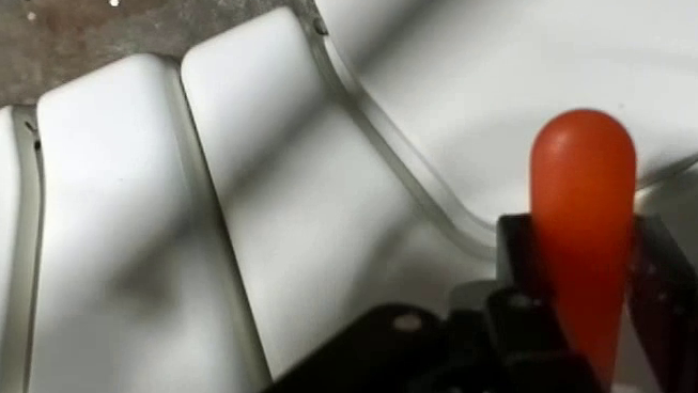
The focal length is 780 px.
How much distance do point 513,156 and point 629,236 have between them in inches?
4.58

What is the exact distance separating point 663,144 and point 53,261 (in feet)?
0.736

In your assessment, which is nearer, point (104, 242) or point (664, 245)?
point (664, 245)

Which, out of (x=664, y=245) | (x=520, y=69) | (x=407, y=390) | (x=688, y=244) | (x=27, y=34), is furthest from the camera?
(x=27, y=34)

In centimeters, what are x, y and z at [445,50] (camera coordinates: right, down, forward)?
(3.6, -5.5, 29.3)

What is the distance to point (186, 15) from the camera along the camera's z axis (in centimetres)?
110.4

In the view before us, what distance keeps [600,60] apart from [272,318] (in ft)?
0.487

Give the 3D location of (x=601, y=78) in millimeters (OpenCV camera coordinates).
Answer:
(90, -42, 270)

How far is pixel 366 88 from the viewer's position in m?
0.298

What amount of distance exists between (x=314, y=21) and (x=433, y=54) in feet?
0.174

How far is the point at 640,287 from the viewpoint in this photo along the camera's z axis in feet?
0.504

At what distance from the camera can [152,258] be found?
0.296 m

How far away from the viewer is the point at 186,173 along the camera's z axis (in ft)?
1.003

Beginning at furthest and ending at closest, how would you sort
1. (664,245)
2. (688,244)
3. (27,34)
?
1. (27,34)
2. (688,244)
3. (664,245)

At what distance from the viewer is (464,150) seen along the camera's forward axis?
278 millimetres

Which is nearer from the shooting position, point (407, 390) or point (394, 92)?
point (407, 390)

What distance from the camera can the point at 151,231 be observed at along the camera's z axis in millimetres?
300

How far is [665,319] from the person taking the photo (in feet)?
0.448

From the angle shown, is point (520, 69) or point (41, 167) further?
point (41, 167)

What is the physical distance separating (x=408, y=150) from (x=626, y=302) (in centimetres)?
13.4

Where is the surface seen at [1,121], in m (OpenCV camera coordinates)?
(-0.139, -0.031, 0.337)

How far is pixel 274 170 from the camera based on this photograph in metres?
0.298
